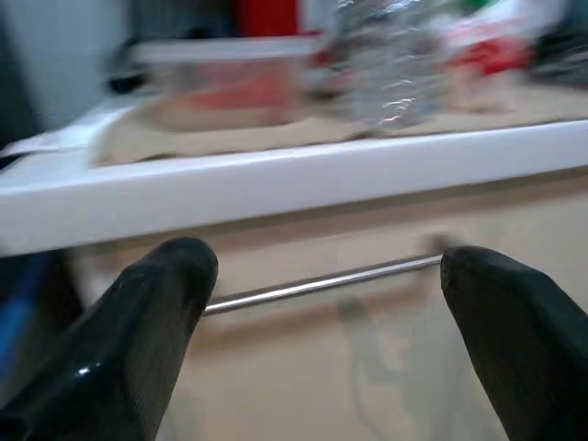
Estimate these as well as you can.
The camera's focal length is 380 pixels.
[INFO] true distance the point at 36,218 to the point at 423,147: 26 centimeters
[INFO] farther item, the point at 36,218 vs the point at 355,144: the point at 355,144
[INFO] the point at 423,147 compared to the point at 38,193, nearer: the point at 38,193
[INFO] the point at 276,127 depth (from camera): 29 centimeters
